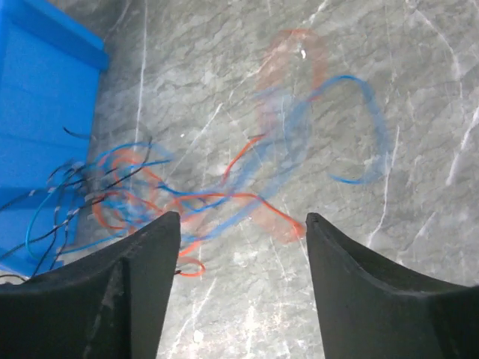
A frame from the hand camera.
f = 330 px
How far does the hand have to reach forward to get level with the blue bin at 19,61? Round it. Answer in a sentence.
The remaining forward travel before the fingers are even with the blue bin at 19,61 is 0.14m.

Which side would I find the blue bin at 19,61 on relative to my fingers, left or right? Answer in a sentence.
To bring the tool in line with the blue bin at 19,61, nudge it left.

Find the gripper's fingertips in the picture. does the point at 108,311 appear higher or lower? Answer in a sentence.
In the picture, the point at 108,311 appears lower than the gripper's fingertips.

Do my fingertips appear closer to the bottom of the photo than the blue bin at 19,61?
Yes.

